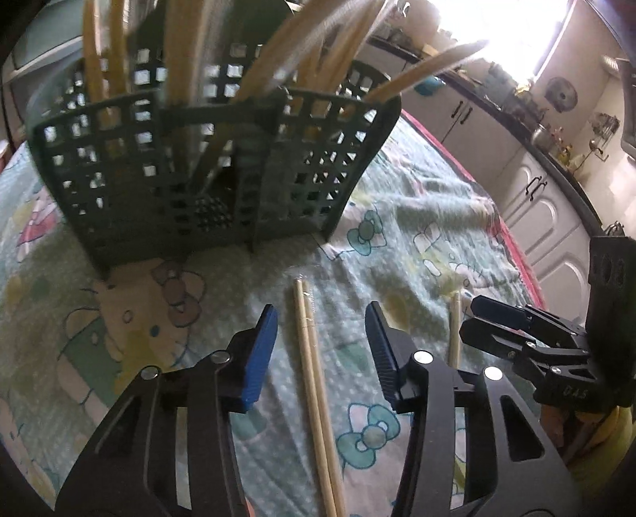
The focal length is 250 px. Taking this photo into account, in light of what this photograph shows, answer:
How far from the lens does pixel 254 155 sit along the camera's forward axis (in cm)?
10.2

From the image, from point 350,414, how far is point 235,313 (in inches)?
3.41

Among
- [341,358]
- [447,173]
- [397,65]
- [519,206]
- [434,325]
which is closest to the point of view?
[341,358]

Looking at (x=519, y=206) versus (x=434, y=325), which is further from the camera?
(x=519, y=206)

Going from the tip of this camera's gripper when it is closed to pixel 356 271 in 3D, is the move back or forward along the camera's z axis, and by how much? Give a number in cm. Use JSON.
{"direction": "forward", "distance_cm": 4.3}

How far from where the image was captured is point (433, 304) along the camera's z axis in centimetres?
17.9

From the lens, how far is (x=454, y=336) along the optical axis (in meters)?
0.166

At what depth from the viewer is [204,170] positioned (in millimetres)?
100

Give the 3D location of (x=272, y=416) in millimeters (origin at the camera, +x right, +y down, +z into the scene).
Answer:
(-23, 82, 103)

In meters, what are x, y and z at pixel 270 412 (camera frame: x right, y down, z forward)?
(-0.024, 0.080, 0.104)

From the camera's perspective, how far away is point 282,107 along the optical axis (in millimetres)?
84

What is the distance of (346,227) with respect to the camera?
19.3cm

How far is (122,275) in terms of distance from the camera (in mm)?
114

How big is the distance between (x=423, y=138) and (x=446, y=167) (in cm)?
9.7

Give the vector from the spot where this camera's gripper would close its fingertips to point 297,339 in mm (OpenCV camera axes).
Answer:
(-11, 13, 2)

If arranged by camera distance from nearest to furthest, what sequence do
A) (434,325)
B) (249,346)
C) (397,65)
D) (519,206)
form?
(249,346), (434,325), (519,206), (397,65)

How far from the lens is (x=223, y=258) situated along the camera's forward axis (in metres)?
0.147

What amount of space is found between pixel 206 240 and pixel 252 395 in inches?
3.91

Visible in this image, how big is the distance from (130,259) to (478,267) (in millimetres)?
318

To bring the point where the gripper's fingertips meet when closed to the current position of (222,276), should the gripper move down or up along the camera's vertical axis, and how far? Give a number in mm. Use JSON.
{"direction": "up", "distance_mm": 21}

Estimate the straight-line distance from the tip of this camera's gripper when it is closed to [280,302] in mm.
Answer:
25

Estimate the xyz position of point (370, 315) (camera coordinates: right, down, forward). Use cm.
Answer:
(2.4, 2.8, 10.7)

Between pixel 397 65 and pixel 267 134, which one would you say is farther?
pixel 397 65

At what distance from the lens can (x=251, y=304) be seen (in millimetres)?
135

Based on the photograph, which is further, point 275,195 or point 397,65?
point 397,65

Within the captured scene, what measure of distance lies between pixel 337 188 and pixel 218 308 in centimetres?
10.0

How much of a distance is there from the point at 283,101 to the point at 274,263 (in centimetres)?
10.0
